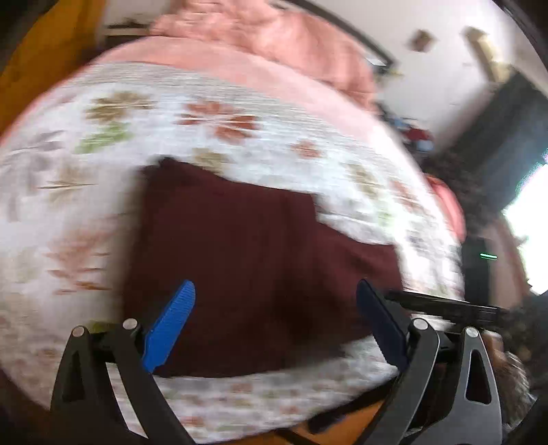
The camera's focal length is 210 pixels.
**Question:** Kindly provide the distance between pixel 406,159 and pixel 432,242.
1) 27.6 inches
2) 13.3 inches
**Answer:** 1

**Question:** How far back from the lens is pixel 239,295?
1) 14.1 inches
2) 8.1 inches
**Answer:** 2

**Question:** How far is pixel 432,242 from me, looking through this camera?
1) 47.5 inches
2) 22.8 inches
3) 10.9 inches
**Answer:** 2

